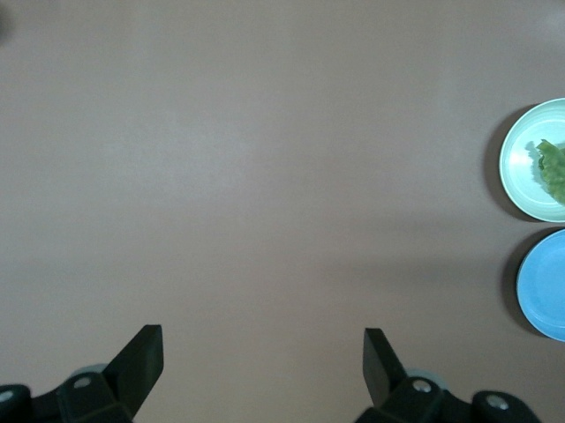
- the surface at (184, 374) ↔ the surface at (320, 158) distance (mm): 463
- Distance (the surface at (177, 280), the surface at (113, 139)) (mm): 275
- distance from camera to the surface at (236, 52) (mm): 580
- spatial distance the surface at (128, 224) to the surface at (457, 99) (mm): 608
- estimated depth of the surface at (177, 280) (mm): 611
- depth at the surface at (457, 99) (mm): 568
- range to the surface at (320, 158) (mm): 585
